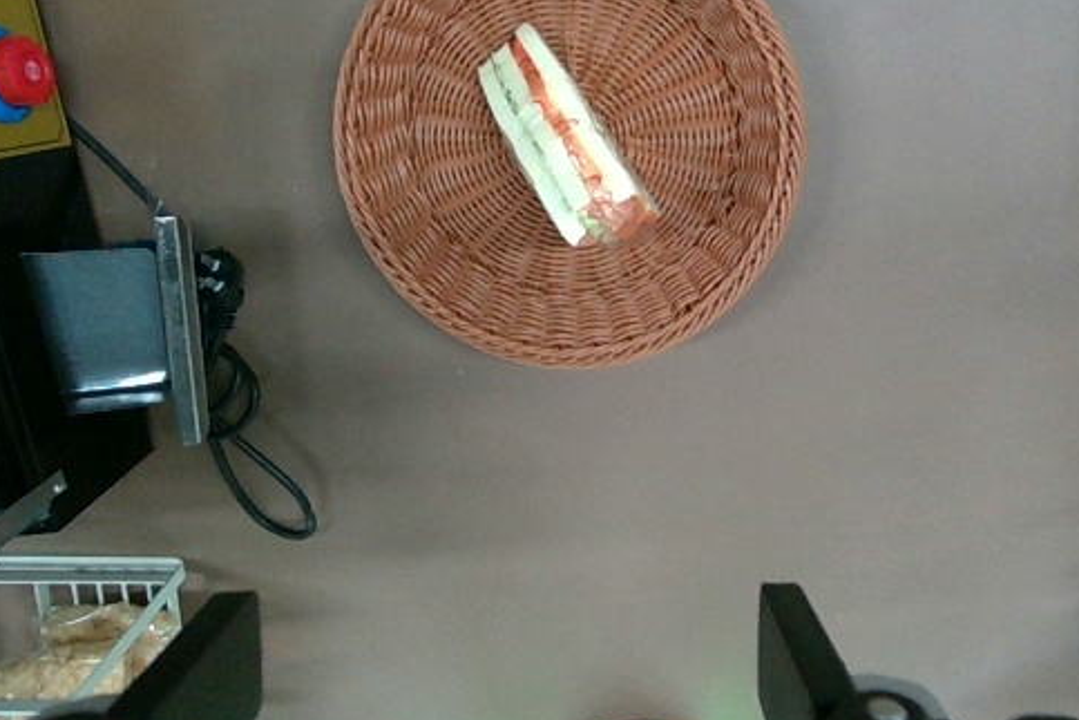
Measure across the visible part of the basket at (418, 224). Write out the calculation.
Physical size ≈ 29.2 cm
Edges: (333, 130), (803, 130)
Size in pixels = 803 - 333 = 470 px
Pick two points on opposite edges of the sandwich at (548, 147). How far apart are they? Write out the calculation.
Physical size ≈ 5.4 cm
Edges: (520, 166), (595, 117)
Size in pixels = √((595 - 520)² + (166 - 117)²) = 90 px
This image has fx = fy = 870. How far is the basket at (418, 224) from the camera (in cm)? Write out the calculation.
Distance from the camera = focal length × physical size / size in pixels = 870 × 29.2 / 470 = 54.1 cm
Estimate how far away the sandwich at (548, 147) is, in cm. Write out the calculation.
Distance from the camera = focal length × physical size / size in pixels = 870 × 5.4 / 90 = 52.2 cm
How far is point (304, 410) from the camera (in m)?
0.646
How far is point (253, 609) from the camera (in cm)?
14.1
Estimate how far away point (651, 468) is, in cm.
65.6
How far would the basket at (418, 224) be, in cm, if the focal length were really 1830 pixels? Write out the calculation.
Distance from the camera = focal length × physical size / size in pixels = 1830 × 29.2 / 470 = 113.7 cm
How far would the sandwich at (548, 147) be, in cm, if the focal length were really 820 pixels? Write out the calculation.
Distance from the camera = focal length × physical size / size in pixels = 820 × 5.4 / 90 = 49.2 cm
